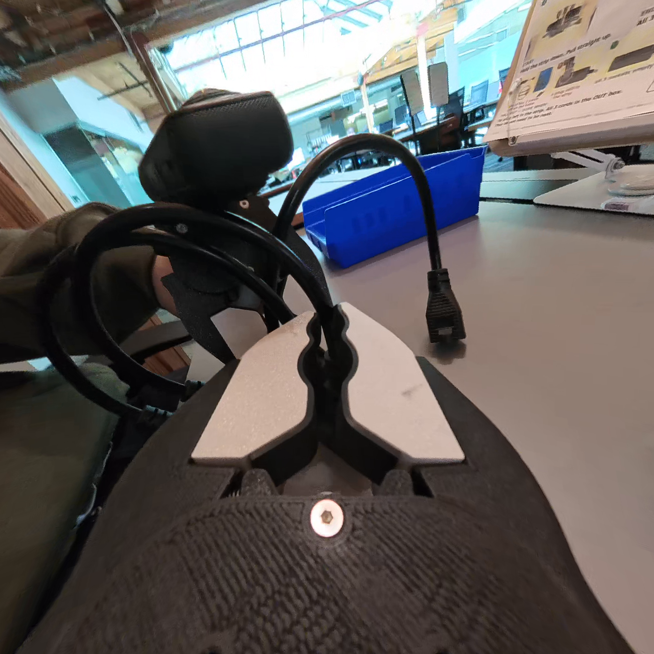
Q: The olive sleeve @ x=129, y=278 — depth in centimetres? Just the number.
A: 21.1
Q: What's the z-distance of the surface at x=222, y=19 from the camera in centimetres? Just the number.
A: 395.0
Q: Looking at this photo, what's the depth of the grey table @ x=548, y=354 in centimetres? Just the number.
A: 20.5
